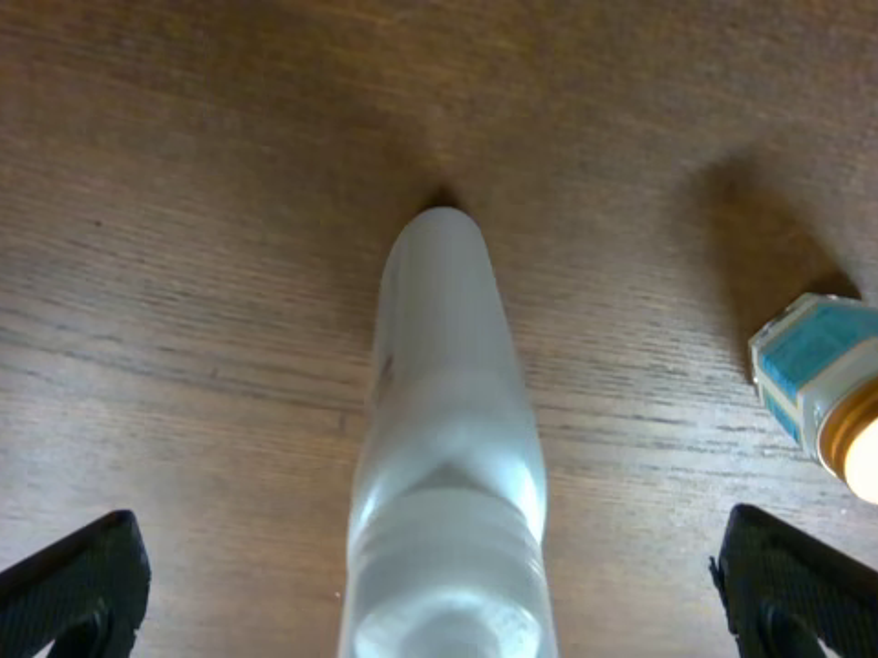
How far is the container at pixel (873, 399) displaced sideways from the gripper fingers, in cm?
Right 10.9 cm

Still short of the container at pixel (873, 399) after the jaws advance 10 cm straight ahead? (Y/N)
N

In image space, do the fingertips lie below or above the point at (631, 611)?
Above

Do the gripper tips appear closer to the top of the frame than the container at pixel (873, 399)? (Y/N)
N

